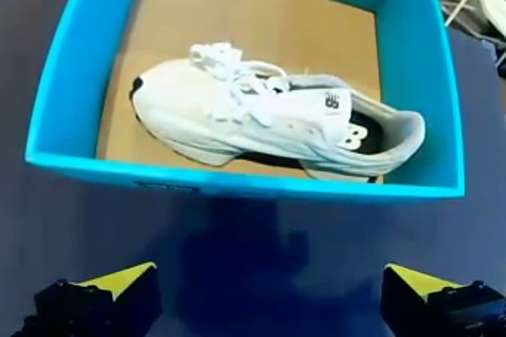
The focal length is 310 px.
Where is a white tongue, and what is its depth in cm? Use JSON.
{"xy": [326, 107], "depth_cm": 25.8}
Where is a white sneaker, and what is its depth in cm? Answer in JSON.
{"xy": [216, 107], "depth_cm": 27.1}
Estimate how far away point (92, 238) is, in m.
0.298
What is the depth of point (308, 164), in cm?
31.4
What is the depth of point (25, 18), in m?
0.314
